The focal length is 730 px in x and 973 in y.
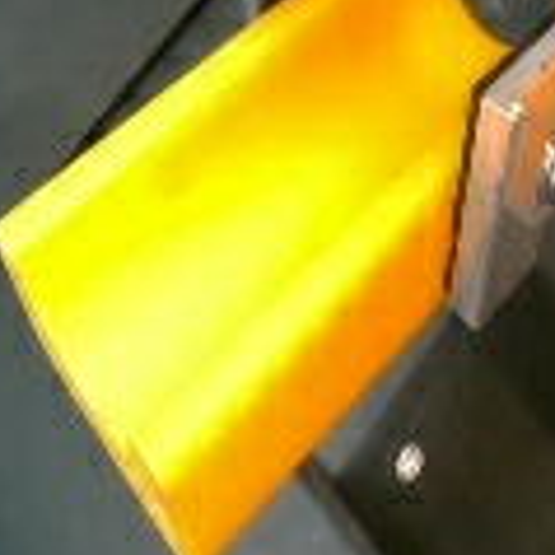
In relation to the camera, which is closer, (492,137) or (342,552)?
(492,137)

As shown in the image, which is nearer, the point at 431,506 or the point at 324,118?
the point at 324,118

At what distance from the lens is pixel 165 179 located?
127 millimetres

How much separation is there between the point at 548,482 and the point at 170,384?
0.694ft

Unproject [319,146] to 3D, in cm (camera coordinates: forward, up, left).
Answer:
(13.7, 1.8, -0.8)

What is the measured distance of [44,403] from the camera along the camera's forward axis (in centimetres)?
38.1

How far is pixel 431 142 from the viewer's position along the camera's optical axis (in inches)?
5.28

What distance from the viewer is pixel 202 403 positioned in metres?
0.107

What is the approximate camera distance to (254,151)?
0.135m

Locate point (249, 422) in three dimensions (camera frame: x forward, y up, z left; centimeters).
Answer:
(11.0, -1.6, 0.4)

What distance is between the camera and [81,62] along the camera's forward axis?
40.7cm

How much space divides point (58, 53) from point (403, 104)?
0.991ft

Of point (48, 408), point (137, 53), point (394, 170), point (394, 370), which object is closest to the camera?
point (394, 170)

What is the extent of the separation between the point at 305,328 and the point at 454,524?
196 mm

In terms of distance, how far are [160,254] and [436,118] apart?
57 mm

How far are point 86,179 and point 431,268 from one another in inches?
2.40

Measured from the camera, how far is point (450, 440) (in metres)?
0.296

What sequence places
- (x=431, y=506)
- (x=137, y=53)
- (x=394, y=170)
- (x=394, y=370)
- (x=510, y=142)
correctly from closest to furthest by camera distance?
(x=510, y=142)
(x=394, y=170)
(x=431, y=506)
(x=394, y=370)
(x=137, y=53)

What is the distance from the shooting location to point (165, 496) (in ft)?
0.340

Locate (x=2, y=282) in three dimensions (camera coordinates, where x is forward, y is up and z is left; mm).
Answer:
(414, -2, 150)

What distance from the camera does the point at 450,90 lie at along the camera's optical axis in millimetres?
147

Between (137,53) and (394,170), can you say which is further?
(137,53)

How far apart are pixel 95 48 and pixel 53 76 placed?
0.025 m
